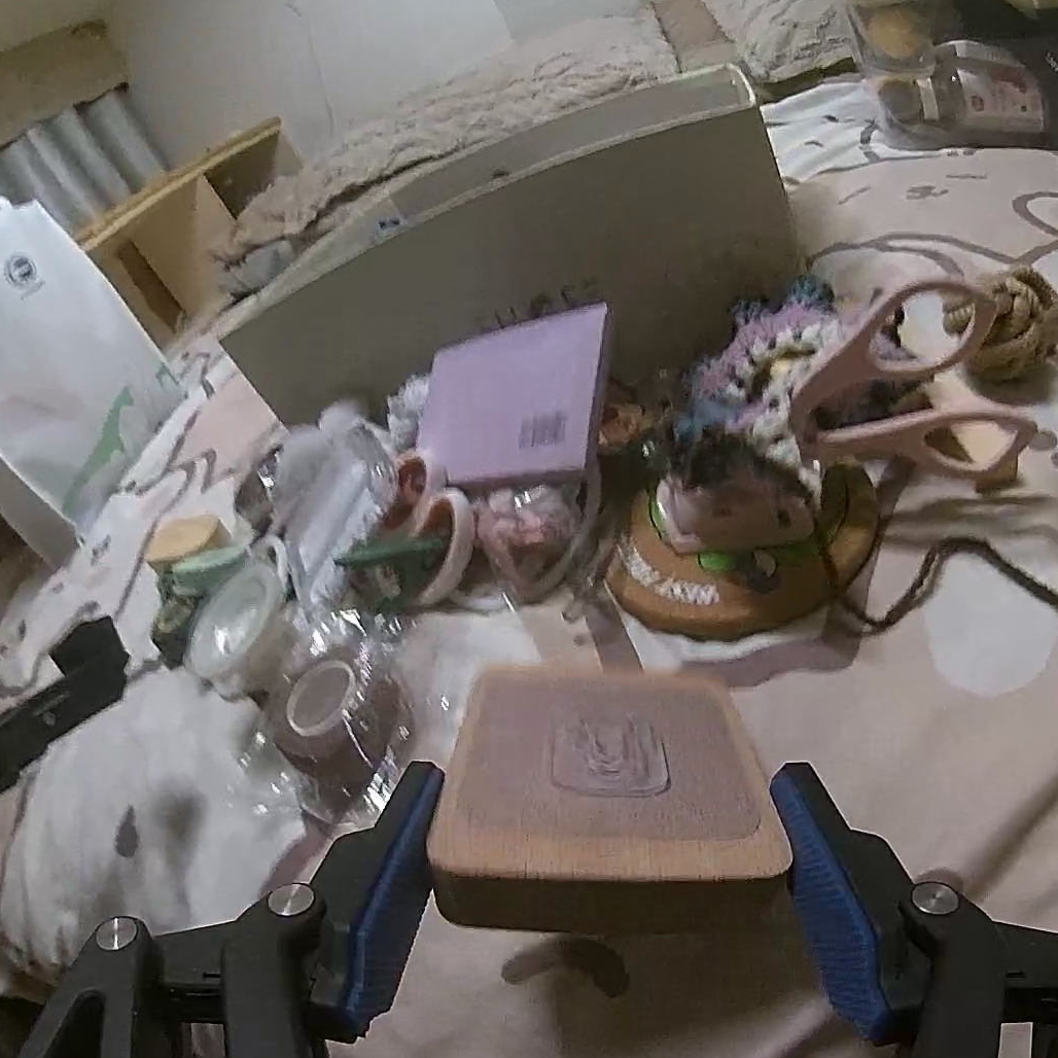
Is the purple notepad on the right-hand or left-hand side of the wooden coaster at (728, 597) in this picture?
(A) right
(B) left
B
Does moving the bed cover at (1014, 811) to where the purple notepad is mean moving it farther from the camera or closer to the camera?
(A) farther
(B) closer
A
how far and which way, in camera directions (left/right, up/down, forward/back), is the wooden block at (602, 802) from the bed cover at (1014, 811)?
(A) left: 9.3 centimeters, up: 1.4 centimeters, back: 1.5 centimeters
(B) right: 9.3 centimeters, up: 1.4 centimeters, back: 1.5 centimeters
A
